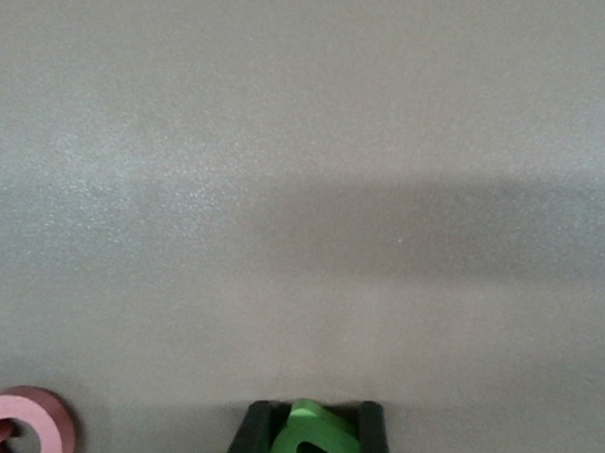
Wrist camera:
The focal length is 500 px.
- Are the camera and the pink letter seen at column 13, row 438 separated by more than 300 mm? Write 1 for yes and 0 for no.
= 0
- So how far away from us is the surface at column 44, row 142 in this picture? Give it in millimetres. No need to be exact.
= 159
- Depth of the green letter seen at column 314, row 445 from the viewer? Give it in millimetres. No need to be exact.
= 156
